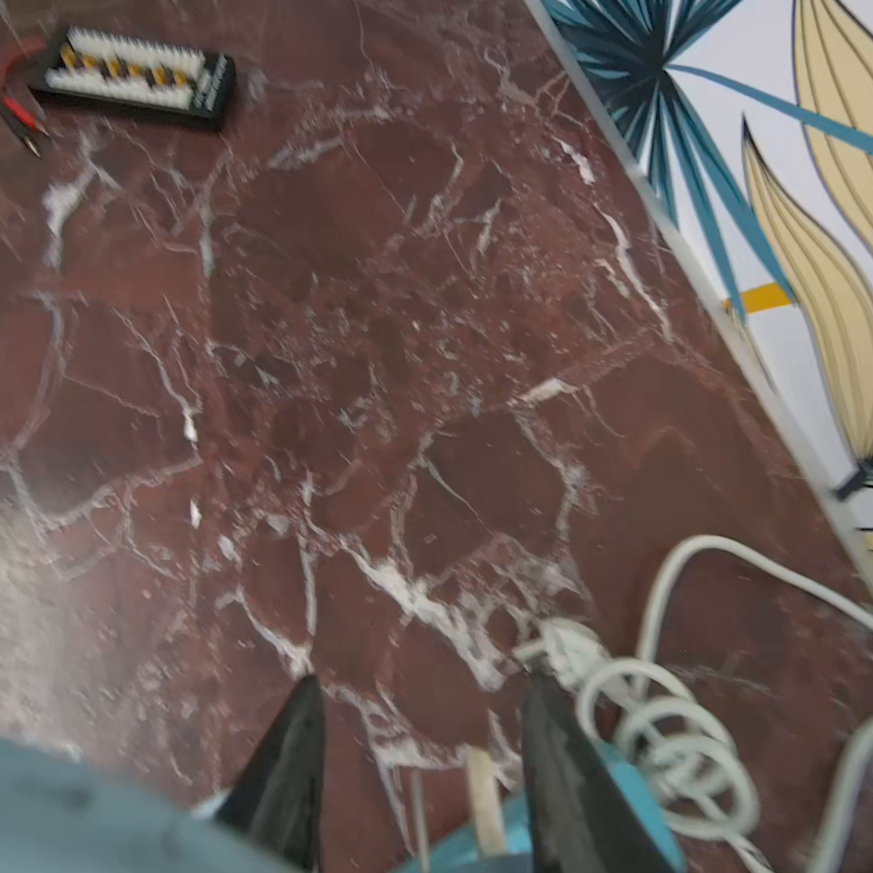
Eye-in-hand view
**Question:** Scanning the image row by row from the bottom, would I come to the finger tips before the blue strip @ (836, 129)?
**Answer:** Yes.

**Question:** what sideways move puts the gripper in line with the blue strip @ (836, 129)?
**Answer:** Approximately 27.0 centimeters to the right.

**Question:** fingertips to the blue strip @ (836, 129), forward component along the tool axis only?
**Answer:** That'd be 32.1 centimeters.

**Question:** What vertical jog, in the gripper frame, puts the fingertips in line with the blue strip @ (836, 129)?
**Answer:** Shift 8.2 centimeters up.

